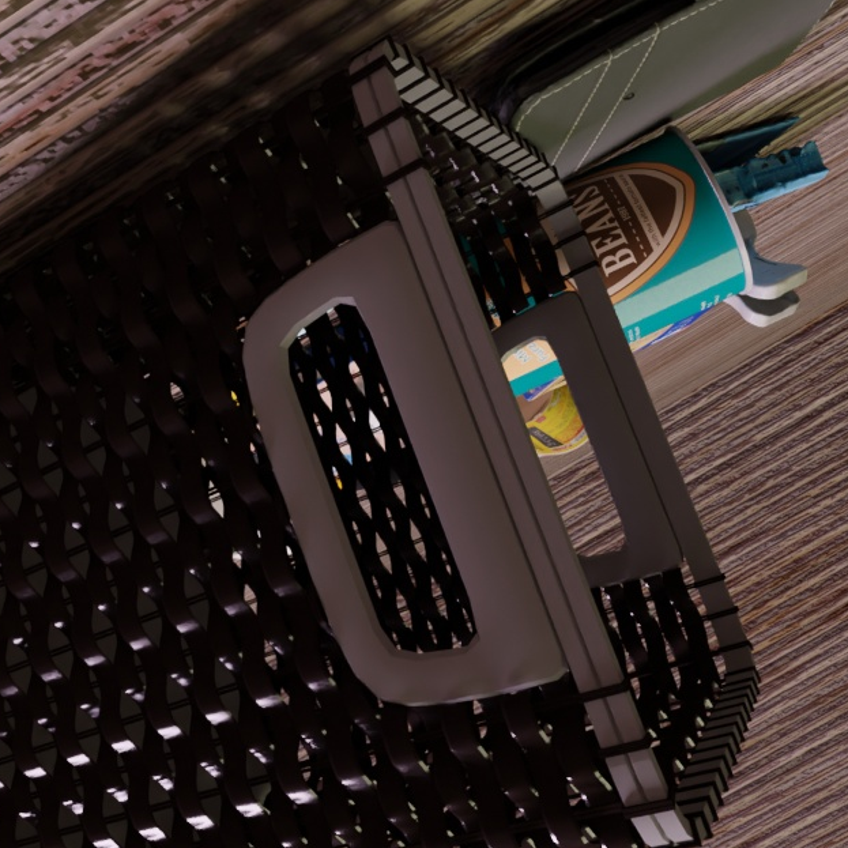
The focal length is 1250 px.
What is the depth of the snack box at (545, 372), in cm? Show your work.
Endpoints: (515, 394), (710, 305)
Real size ≈ 19.0 cm
Apparent size = √((710 − 515)² + (394 − 305)²) = 214 px
Depth = focal length × real size ÷ apparent size = 1250 × 19.0 ÷ 214 = 111.0 cm
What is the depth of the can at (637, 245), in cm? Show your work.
Endpoints: (506, 372), (743, 244)
Real size ≈ 14.7 cm
Apparent size = √((743 − 506)² + (372 − 244)²) = 269 px
Depth = focal length × real size ÷ apparent size = 1250 × 14.7 ÷ 269 = 68.3 cm
